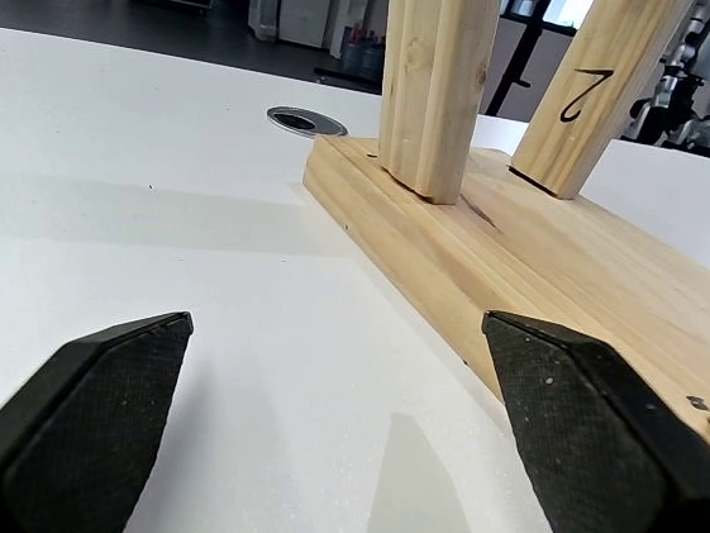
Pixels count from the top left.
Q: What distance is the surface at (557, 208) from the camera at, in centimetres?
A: The surface at (557, 208) sits about 20.5 cm away.
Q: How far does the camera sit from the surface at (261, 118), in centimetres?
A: It's about 27.7 cm away.
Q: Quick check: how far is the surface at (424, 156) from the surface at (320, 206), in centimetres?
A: That's roughly 6.3 cm.
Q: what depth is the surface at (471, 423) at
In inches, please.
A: Roughly 4.6 in from the viewpoint.
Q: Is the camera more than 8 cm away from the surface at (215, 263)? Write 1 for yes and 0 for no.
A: 1
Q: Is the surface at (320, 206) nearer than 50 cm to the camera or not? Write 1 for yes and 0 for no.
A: 1
